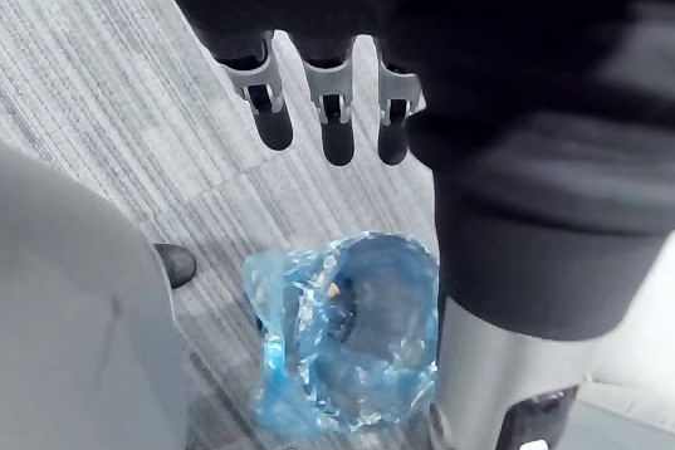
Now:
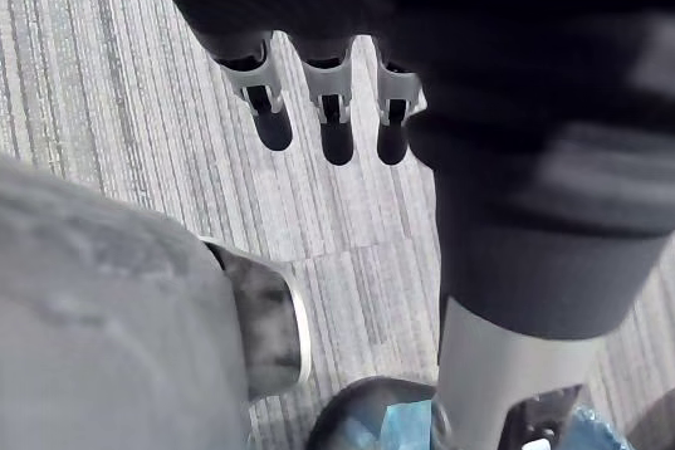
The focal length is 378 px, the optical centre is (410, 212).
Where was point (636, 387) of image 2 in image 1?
hidden
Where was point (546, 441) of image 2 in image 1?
on the gripper
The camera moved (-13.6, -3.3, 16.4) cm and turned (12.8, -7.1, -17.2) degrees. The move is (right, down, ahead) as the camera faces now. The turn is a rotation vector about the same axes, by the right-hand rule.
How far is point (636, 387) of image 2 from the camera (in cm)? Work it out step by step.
Same point in image 1: hidden, so can't triangulate
Depth ≈ 68.1 cm
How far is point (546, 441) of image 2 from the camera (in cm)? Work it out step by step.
Same point in image 1: it moves with the camera, so can't triangulate
Depth ≈ 8.8 cm
